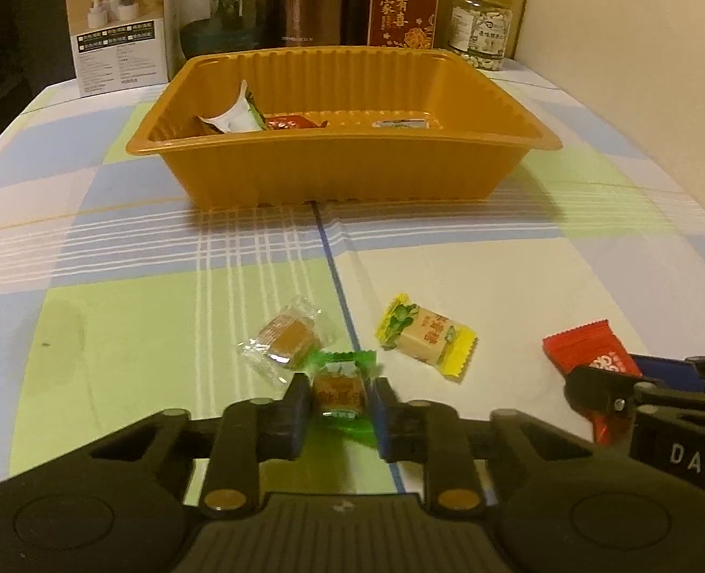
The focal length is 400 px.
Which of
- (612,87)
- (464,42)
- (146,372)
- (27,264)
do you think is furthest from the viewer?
(464,42)

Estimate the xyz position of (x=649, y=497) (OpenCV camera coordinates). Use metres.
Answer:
(0.054, 0.038, 0.049)

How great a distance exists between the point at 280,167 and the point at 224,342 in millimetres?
107

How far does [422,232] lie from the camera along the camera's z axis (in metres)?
0.252

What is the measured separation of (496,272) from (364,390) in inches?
5.04

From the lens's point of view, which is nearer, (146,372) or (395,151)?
(146,372)

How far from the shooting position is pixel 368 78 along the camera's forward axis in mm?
359

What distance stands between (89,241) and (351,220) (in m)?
0.176

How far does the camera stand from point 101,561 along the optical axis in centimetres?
3.9

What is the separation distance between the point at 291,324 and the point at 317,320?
0.021 metres

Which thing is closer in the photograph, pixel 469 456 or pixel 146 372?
pixel 469 456

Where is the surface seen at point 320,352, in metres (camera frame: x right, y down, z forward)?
(-0.015, 0.030, 0.184)

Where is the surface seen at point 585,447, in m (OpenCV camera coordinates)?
(0.051, 0.035, 0.071)

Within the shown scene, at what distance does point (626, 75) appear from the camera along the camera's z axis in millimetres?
418

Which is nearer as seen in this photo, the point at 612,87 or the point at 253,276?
the point at 253,276

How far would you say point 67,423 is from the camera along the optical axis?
142 millimetres

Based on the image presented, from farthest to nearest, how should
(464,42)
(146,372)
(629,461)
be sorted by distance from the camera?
(464,42) → (146,372) → (629,461)

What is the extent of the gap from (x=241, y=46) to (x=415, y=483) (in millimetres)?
525

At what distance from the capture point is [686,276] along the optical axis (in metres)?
0.251

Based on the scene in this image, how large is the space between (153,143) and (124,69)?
33.9 centimetres

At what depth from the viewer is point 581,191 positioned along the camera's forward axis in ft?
1.034

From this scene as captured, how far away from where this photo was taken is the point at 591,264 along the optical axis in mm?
247

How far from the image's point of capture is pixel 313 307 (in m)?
0.200
